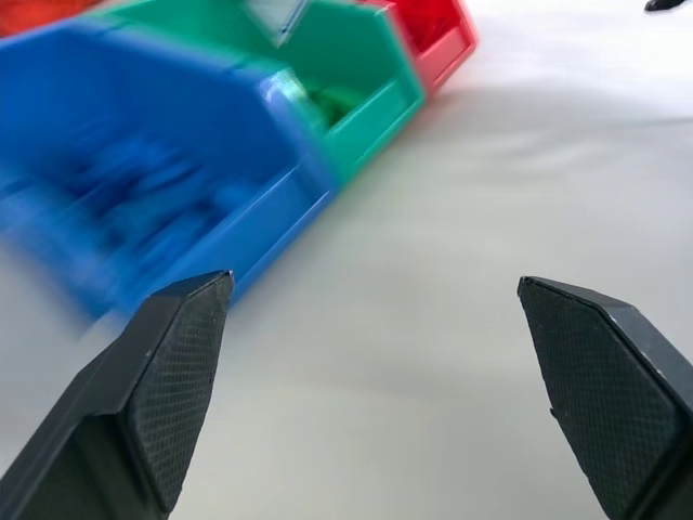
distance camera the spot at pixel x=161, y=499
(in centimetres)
6.4 centimetres

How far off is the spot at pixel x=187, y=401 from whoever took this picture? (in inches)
2.8 inches

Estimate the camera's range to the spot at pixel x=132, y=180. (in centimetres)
25.7 centimetres

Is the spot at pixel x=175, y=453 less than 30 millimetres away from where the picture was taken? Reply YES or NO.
NO

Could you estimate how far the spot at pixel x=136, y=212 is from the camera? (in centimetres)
24.2 centimetres

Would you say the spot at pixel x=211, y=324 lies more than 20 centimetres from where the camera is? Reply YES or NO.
NO

